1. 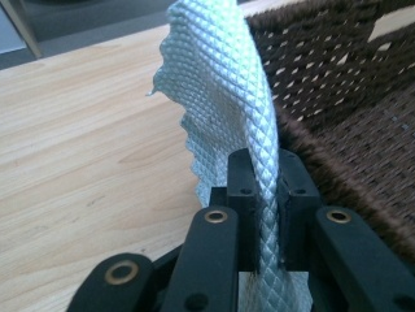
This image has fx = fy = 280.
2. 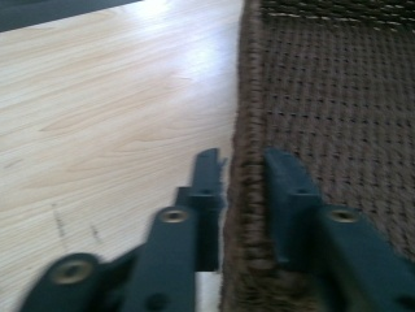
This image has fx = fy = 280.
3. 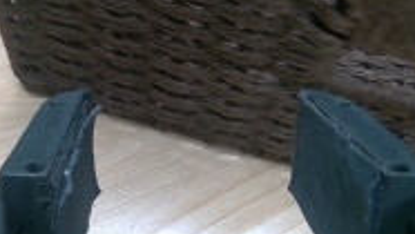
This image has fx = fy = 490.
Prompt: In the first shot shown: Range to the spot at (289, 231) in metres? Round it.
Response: 0.08 m.

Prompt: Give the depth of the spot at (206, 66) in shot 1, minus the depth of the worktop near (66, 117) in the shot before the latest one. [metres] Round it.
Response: -0.17 m.

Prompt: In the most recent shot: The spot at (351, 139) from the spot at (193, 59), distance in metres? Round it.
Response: 0.13 m.

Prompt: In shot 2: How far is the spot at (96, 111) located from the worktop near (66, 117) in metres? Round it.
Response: 0.03 m.

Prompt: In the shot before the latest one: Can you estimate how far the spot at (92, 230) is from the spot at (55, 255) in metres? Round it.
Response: 0.03 m.

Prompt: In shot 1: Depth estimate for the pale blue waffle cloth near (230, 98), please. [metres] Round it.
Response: 0.09 m.

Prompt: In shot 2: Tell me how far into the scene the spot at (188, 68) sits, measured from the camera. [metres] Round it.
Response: 0.32 m.

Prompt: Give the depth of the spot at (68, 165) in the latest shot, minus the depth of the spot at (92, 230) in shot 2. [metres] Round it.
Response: -0.13 m.

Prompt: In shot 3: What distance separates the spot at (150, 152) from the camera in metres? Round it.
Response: 0.25 m.

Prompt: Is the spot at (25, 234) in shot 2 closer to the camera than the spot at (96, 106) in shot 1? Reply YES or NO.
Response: YES.

